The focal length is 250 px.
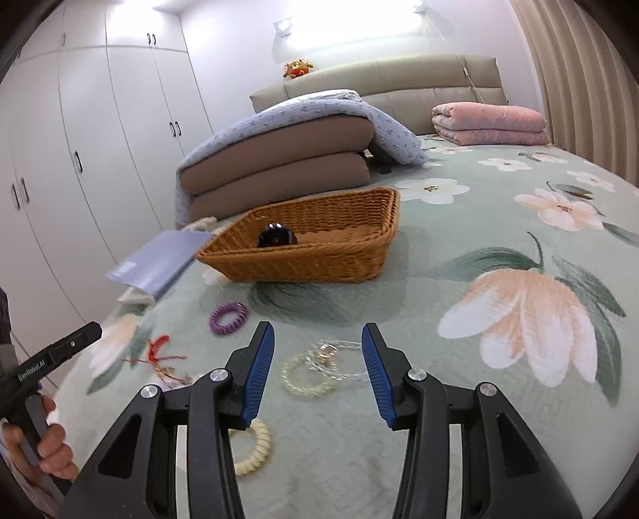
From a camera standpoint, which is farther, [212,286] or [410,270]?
[212,286]

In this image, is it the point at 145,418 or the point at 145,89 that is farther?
the point at 145,89

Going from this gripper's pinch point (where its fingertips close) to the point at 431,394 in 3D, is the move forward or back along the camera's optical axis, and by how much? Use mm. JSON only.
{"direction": "back", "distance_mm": 64}

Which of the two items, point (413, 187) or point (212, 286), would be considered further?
point (413, 187)

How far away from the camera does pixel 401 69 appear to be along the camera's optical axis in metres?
1.180

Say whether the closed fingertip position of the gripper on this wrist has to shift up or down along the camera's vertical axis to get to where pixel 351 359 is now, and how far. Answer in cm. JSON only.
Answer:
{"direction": "down", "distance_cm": 4.4}

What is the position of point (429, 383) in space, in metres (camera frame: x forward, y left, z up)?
(0.070, -0.037, -0.040)

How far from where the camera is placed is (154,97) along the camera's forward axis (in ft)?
3.726

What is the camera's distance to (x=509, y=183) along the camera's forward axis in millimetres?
430

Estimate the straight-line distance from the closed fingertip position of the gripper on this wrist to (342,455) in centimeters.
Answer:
9.3

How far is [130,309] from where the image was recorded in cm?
40.9

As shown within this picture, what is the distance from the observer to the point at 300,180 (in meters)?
0.659

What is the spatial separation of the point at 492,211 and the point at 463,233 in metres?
0.110

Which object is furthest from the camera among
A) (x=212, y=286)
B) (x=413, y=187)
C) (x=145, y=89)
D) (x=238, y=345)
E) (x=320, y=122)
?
(x=145, y=89)

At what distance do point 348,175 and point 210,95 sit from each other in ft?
6.235

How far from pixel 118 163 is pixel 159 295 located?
1.190m

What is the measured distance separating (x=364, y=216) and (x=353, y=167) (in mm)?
308

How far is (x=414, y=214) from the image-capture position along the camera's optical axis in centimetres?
40.6

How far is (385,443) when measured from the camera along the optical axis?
129 mm

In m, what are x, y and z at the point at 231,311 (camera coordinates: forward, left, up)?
(0.305, 0.115, -0.061)

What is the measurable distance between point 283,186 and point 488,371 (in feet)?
2.154

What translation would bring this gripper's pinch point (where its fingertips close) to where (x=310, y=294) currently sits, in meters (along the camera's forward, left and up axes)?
(0.166, 0.012, 0.002)

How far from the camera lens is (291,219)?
440 mm

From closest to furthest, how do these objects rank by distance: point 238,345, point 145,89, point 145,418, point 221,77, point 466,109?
point 145,418, point 238,345, point 466,109, point 145,89, point 221,77

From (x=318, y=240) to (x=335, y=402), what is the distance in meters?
0.262

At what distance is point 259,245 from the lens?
1.131 feet

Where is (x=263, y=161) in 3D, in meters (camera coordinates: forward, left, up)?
(0.654, 0.159, 0.301)
